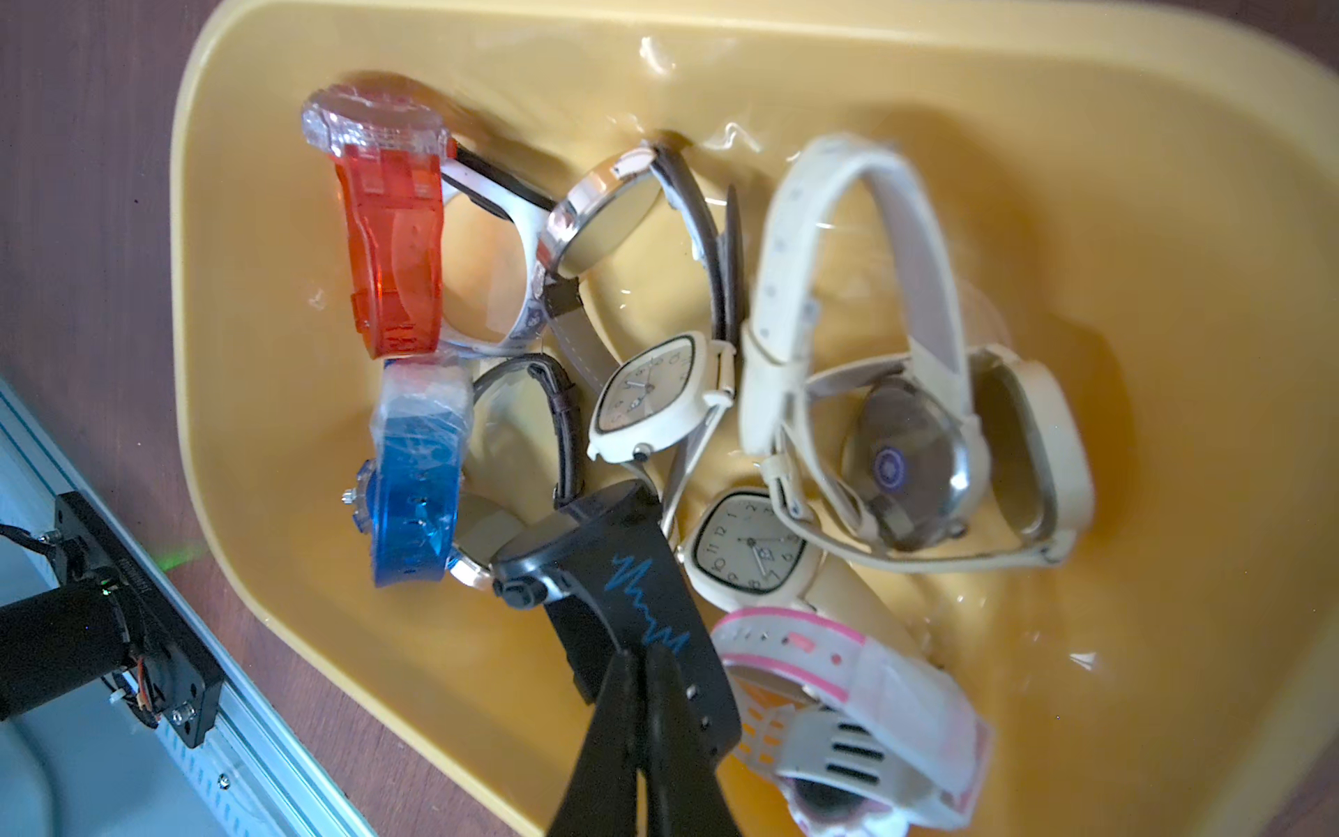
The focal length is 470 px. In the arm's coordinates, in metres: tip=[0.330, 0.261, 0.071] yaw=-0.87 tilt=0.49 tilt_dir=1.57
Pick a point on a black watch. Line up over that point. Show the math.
Black watch: at (602, 550)
Going straight down, the gripper lands at: (701, 593)
Gap right in the picture ≈ -0.017 m
Gap up in the picture ≈ 0.019 m
Picture right, in the arm's axes = (cos(yaw), sin(yaw)) = (cos(-0.87), sin(-0.87)) = (0.645, -0.764)
Picture up, in the arm's axes = (-sin(yaw), cos(yaw)) = (0.764, 0.645)
Move = gap right × picture right + gap up × picture up = -0.017 × (0.645, -0.764) + 0.019 × (0.764, 0.645) = (0.004, 0.025) m
Target = tip + move = (0.330, 0.261) + (0.004, 0.025) = (0.334, 0.286) m
Distance to move = √(0.004² + 0.025²) = 0.025 m
Lined up already (within 0.02 m)? 0.025 ≥ 0.02, so no
